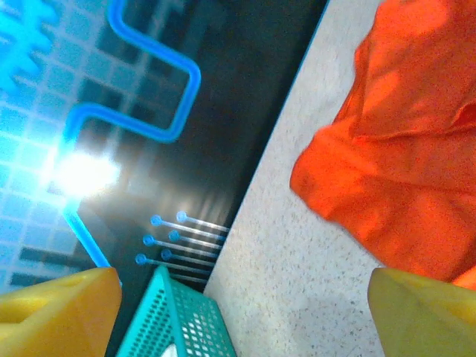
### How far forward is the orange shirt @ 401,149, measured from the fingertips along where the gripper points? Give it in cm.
19.2cm

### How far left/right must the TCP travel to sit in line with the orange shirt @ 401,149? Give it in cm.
right by 15.1cm

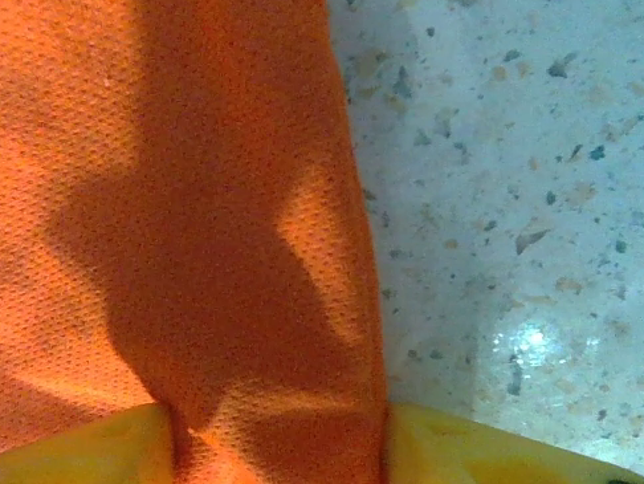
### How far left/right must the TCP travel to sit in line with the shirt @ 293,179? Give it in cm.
right by 0.2cm

